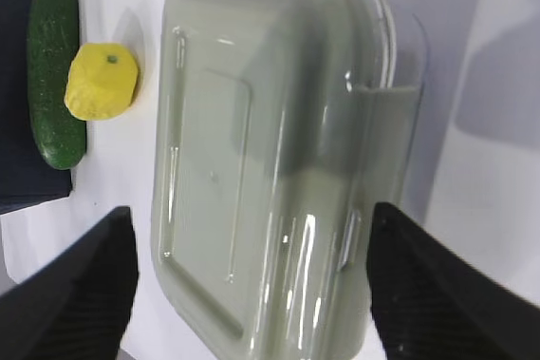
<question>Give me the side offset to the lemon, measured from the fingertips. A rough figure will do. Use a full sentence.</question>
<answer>Compared with the fingertips, the lemon sits off to the side by 91 mm to the left.</answer>
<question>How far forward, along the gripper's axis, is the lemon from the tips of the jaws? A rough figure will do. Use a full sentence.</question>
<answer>Depth-wise, along the approach, the lemon lies in front of the fingers by 196 mm.</answer>
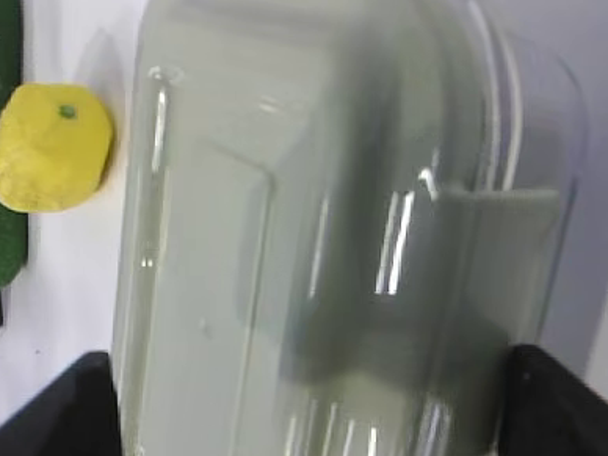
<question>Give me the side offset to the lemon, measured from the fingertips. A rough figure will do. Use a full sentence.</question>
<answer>Compared with the fingertips, the lemon sits off to the side by 92 mm to the left.</answer>
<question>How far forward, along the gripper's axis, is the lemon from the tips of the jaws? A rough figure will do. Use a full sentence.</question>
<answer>Depth-wise, along the approach, the lemon lies in front of the fingers by 190 mm.</answer>
